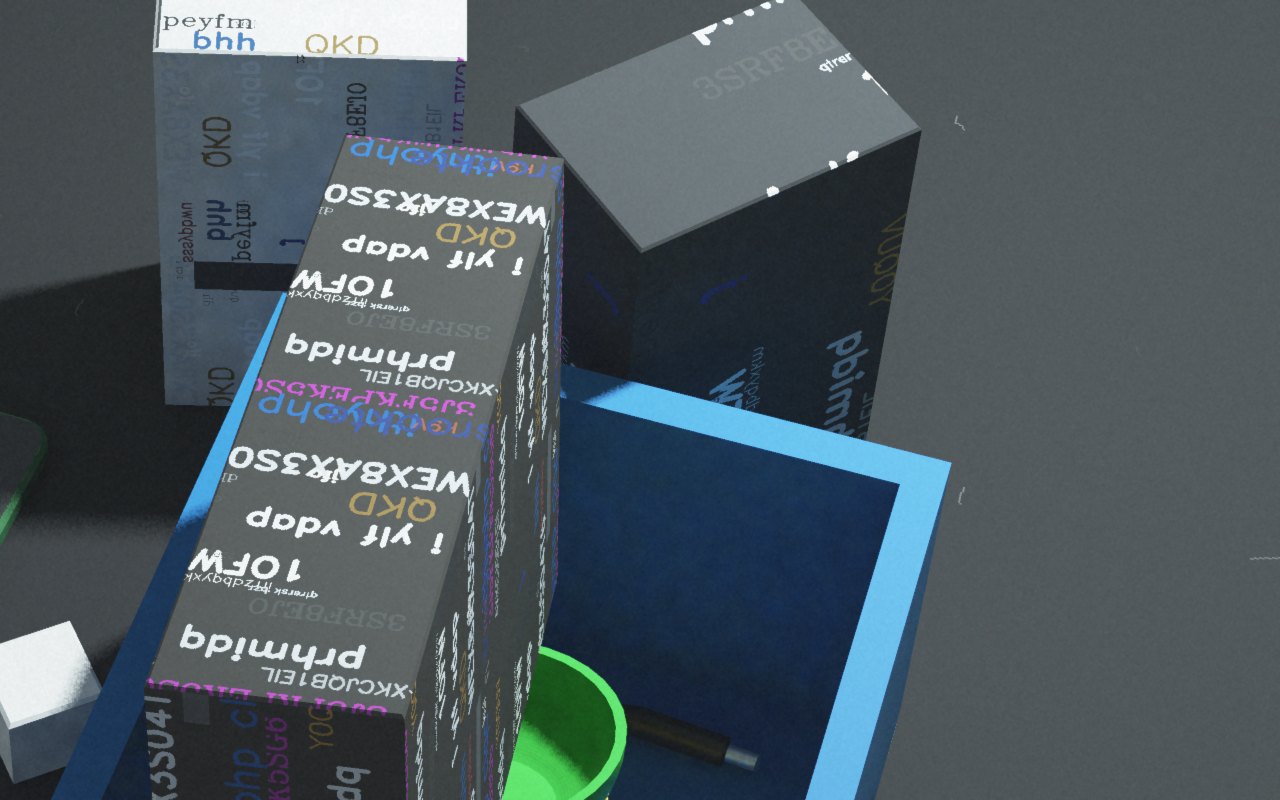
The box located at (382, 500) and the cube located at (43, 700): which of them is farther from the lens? cube
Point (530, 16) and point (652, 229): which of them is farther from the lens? point (530, 16)
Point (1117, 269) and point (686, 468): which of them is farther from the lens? point (1117, 269)
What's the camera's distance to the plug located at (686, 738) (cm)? 116.5
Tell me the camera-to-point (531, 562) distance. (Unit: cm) 104.5
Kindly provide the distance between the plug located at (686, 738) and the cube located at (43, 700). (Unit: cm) 19.2
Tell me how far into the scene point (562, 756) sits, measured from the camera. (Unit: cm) 109.2
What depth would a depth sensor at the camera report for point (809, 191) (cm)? 111.1
